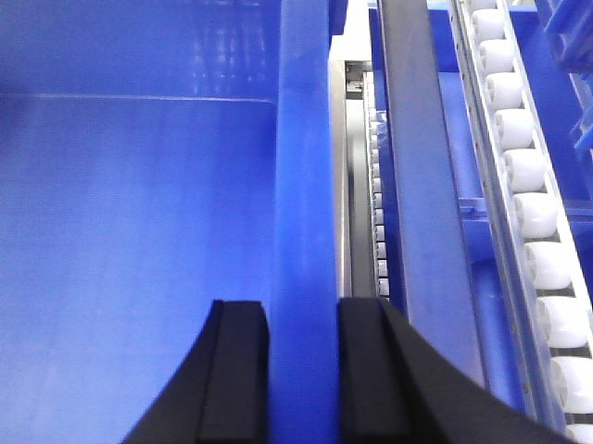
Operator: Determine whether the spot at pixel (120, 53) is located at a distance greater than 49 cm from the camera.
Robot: no
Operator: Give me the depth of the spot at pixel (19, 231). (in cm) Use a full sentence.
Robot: The spot at pixel (19, 231) has a depth from the camera of 30.2 cm.
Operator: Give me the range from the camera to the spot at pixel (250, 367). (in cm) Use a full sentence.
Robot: Looking through the camera, the spot at pixel (250, 367) is about 8.6 cm away.
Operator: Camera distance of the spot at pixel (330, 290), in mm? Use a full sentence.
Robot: The camera sees the spot at pixel (330, 290) at a depth of 115 mm.
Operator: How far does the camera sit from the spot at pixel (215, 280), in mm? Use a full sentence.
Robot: Measured from the camera, the spot at pixel (215, 280) is 282 mm away.
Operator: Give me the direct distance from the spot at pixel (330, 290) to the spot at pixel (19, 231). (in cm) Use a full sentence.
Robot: Measured point to point, the spot at pixel (330, 290) and the spot at pixel (19, 231) are 26.6 cm apart.
